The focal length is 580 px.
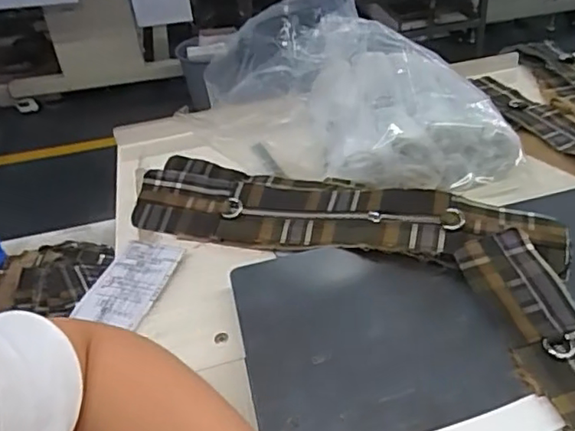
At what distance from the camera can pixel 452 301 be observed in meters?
0.498

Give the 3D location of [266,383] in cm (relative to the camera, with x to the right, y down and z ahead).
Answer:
(-1.4, 12.7, 45.7)

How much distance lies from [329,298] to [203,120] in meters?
0.367

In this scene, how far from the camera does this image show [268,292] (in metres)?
0.528

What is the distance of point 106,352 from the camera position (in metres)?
0.388

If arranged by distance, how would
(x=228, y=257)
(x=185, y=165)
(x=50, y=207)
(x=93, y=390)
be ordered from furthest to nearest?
(x=50, y=207) > (x=185, y=165) > (x=228, y=257) > (x=93, y=390)

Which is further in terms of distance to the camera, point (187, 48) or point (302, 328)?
point (187, 48)

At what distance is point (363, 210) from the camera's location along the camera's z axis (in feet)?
1.880

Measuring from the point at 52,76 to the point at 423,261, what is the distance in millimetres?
2208

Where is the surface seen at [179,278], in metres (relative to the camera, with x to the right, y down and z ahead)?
(-0.104, 0.061, 0.590)

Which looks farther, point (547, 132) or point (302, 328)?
point (547, 132)

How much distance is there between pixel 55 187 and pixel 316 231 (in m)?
1.753

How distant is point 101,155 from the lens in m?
2.132

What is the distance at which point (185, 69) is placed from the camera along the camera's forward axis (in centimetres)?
231.4

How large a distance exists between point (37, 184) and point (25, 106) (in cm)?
49.5

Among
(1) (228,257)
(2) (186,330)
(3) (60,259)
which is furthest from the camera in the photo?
(3) (60,259)

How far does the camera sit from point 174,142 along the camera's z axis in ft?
2.542

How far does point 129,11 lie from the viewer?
2.162m

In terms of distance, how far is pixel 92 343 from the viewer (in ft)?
1.298

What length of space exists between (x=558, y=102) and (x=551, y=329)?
1.370ft

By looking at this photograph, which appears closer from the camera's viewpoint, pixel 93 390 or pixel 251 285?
pixel 93 390

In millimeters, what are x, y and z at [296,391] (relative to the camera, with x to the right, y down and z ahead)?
(9, 132, 448)

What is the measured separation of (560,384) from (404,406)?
0.115 meters
